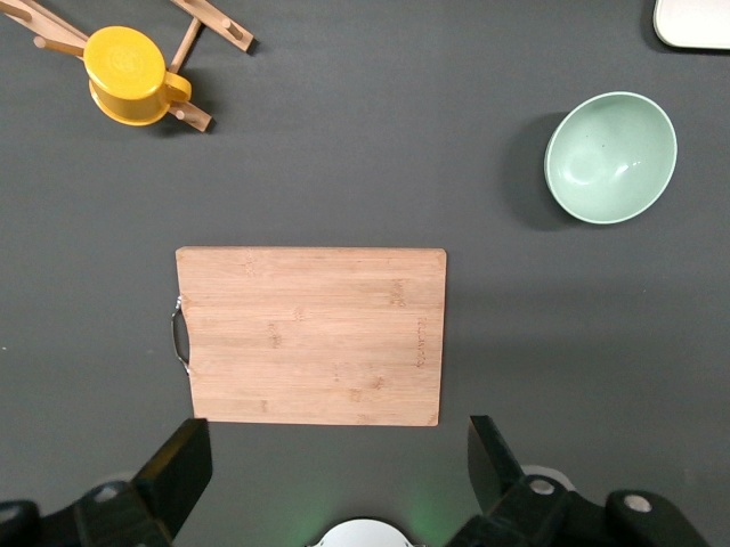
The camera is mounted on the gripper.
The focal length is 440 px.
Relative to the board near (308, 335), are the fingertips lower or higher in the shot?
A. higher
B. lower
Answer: B
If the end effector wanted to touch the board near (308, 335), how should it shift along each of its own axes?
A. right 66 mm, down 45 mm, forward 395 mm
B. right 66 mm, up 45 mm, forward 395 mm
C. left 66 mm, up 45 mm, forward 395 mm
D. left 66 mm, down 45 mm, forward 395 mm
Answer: D
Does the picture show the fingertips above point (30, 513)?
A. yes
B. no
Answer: A
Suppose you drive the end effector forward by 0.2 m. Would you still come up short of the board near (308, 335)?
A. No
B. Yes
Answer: B
